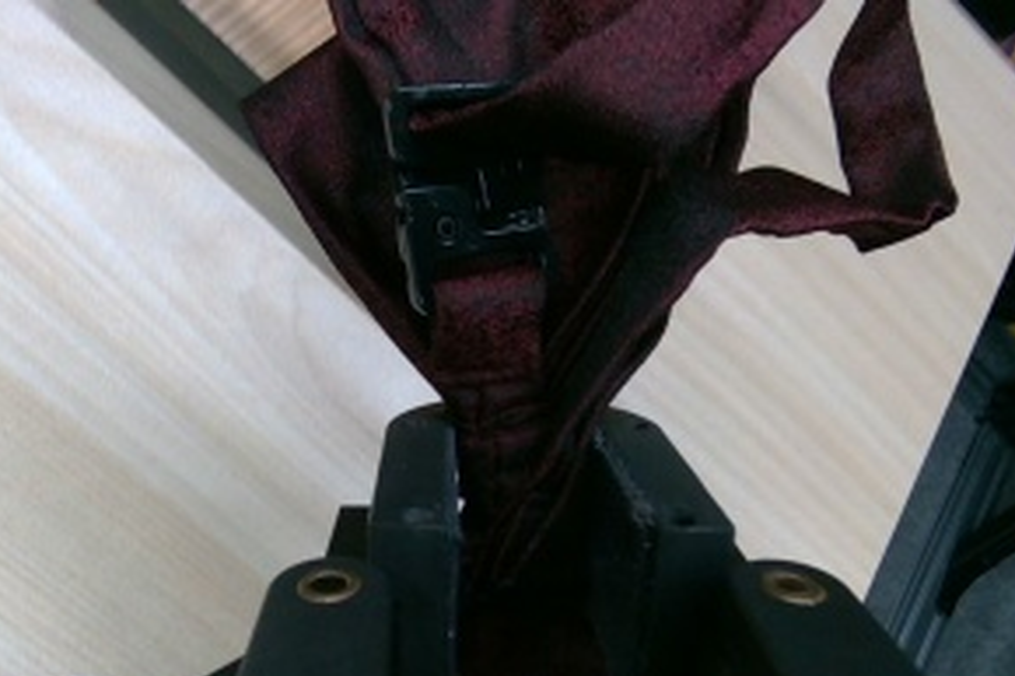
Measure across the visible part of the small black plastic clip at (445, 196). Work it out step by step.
True span ≈ 1.7 cm
Opposite edges: (397, 203), (535, 184)
Span in pixels = √((535 − 397)² + (203 − 184)²) = 139 px
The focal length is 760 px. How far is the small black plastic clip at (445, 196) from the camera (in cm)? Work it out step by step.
Depth = focal length × true span / span in pixels = 760 × 1.7 / 139 = 9.3 cm
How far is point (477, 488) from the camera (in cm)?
9.8
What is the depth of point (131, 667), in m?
0.184
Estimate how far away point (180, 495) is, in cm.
19.7
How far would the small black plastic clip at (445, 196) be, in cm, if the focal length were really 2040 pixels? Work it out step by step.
Depth = focal length × true span / span in pixels = 2040 × 1.7 / 139 = 24.9 cm
